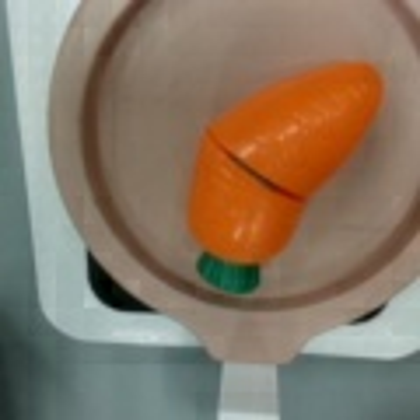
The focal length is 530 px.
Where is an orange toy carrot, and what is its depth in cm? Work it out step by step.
Position in the image: (281, 162)
Edge pixels: (204, 244), (336, 63)
Size in pixels = sqrt((336 - 204)^2 + (244 - 63)^2) = 224 px
True size: about 6.1 cm
Depth = focal length * true size / size in pixels = 530 * 6.1 / 224 = 14.4 cm
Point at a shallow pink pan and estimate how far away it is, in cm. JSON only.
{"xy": [131, 96], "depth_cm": 16.8}
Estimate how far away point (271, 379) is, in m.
0.181
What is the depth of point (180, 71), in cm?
16.5
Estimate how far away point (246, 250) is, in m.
0.147
